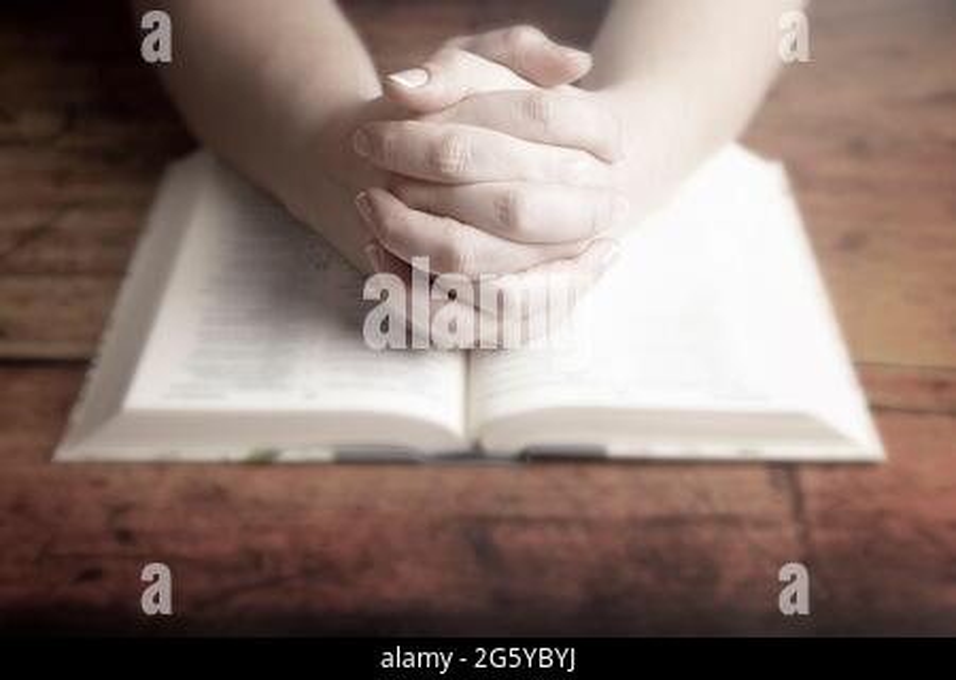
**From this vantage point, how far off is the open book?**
65.9 centimeters

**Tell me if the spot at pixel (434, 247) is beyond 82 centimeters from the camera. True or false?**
false

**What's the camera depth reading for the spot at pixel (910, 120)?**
84.2 centimeters

